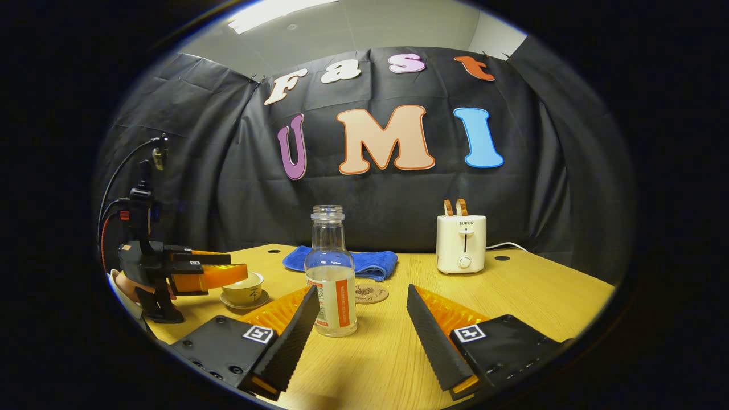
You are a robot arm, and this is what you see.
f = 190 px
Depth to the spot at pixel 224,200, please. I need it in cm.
79.7cm.
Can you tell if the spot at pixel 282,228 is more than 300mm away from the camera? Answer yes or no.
Yes.
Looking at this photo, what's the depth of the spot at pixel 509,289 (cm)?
24.9cm.
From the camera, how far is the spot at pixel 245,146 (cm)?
84.6cm.
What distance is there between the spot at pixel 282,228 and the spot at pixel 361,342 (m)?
0.767m.
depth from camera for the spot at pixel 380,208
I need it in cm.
68.5cm.
